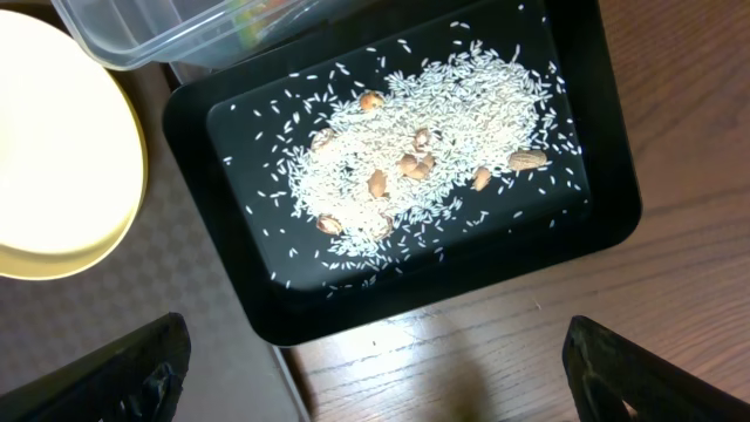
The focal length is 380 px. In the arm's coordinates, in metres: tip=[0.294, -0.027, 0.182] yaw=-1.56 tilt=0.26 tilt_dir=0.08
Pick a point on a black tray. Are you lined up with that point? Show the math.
Black tray: pixel (212, 122)
Where the gripper would land: (377, 212)
Offset right in the picture ≈ -0.119 m
Offset up in the picture ≈ 0.064 m
Picture right, in the arm's axes = (cos(yaw), sin(yaw)) = (cos(-1.56), sin(-1.56)) = (0.011, -1.000)
Picture up, in the arm's axes = (-sin(yaw), cos(yaw)) = (1.000, 0.011)
Move = offset right × picture right + offset up × picture up = -0.119 × (0.011, -1.000) + 0.064 × (1.000, 0.011) = (0.063, 0.120) m
New position = tip + move = (0.294, -0.027) + (0.063, 0.120) = (0.357, 0.093) m
Distance to move = √(0.063² + 0.120²) = 0.136 m
Lined up (within 0.02 m)? 0.136 ≥ 0.02, so no
